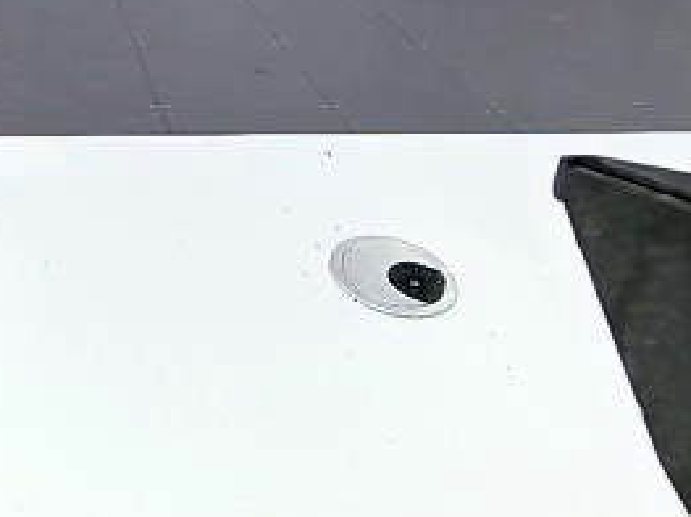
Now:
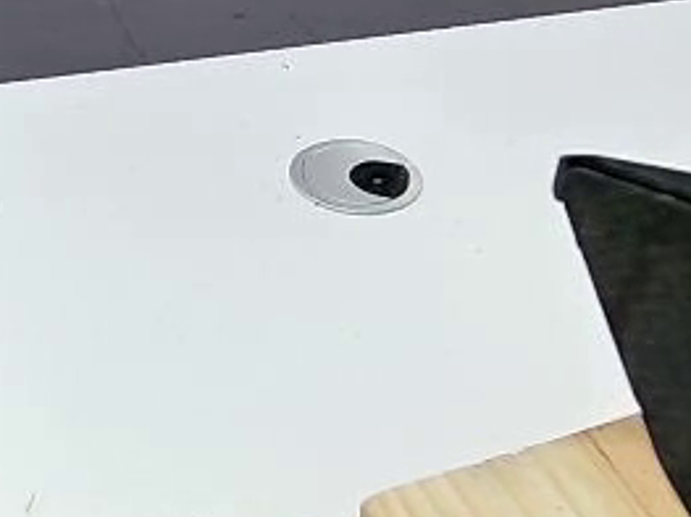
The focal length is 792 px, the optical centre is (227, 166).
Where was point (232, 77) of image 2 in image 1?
[276, 156]
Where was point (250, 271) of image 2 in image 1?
[290, 360]
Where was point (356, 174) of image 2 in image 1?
[393, 274]
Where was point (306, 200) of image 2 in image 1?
[344, 295]
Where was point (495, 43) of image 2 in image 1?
[528, 152]
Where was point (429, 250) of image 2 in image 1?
[461, 359]
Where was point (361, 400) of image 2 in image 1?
[392, 506]
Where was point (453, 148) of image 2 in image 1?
[486, 256]
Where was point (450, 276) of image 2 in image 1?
[481, 389]
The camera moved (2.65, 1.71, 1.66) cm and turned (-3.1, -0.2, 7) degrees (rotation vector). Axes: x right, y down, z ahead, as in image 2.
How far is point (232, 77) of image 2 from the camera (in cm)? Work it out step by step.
Same point in image 1: (276, 156)
Lens distortion: small
Corrected for the turn = (276, 156) rotated by (3.1, 0.2, -7) degrees = (275, 107)
Disparity in x = 275 - 232 = 43 px
Pixels from centre = 275 - 227 = 48 px
Depth = (focal length * move right - pixels from centre * move ahead) / disparity = (792 * 2.65 - 48 * 1.66) / 43 = (2098.8 - 79.68) / 43 = 2019.12 / 43 = 47.0 cm
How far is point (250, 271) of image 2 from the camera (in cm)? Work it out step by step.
Same point in image 1: (290, 360)
Lens distortion: small
Corrected for the turn = (290, 360) rotated by (3.1, 0.2, -7) degrees = (312, 306)
Disparity in x = 312 - 250 = 62 px
Pixels from centre = 312 - 227 = 85 px
Depth = (focal length * move right - pixels from centre * move ahead) / disparity = (792 * 2.65 - 85 * 1.66) / 62 = (2098.8 - 141.1) / 62 = 1957.7 / 62 = 31.6 cm
